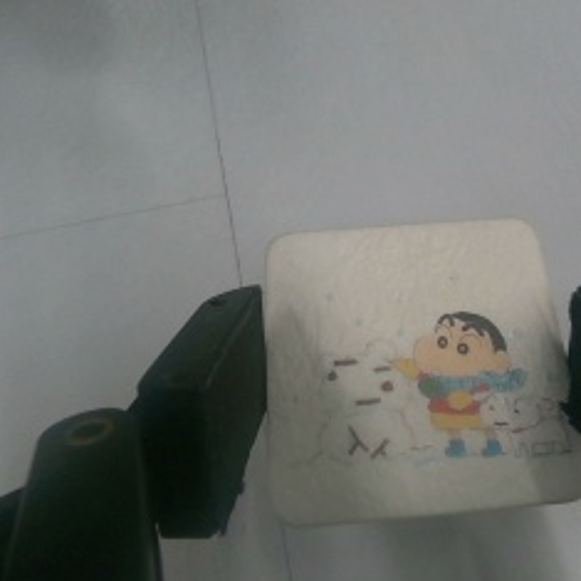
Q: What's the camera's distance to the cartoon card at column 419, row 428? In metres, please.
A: 0.082 metres
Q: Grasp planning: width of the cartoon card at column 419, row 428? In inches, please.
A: 1.9 inches
